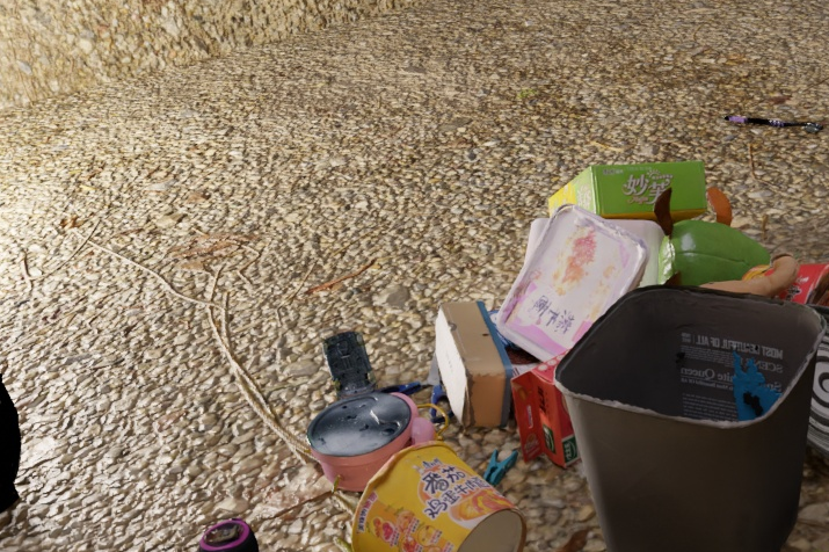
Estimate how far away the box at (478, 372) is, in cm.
123.5
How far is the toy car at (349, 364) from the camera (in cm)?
133.5
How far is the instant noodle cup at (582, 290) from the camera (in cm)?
121.3
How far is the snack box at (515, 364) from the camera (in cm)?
126.0
